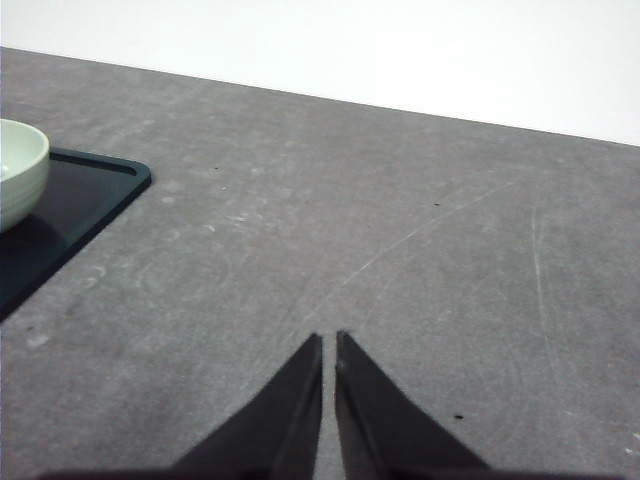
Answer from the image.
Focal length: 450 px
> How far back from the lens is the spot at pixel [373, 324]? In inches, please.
Roughly 11.8 inches
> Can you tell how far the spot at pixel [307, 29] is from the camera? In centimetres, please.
Roughly 65.6 centimetres
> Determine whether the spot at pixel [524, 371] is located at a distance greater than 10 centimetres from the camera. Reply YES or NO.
YES
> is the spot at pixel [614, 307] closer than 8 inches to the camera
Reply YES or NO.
NO
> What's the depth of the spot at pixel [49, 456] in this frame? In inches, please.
Roughly 8.0 inches
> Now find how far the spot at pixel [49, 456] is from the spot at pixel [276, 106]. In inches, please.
Roughly 20.8 inches
